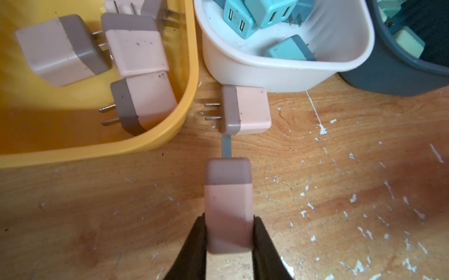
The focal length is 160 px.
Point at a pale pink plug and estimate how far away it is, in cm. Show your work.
Position in the image: (228, 187)
Edges: (205, 206), (253, 204)
Apparent size = sqrt((253 - 205)**2 + (206 - 204)**2) = 48 px
Physical size ~ 2.5 cm
Depth = focal length * physical size / apparent size = 160 * 2.5 / 48 = 8.3 cm
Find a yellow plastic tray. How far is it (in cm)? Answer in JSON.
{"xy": [52, 128], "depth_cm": 13.3}
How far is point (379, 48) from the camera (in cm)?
15.5
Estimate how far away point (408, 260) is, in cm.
16.6
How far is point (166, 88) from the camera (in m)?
0.131
